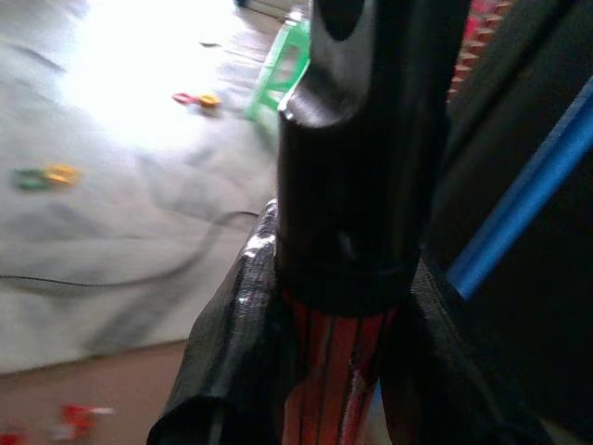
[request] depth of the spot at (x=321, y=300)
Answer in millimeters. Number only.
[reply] 62
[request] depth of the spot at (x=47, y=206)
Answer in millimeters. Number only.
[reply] 914
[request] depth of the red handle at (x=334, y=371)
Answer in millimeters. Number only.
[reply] 71
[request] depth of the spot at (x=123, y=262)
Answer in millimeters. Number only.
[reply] 888
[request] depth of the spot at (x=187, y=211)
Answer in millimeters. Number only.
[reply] 1069
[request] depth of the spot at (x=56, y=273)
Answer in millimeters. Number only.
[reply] 826
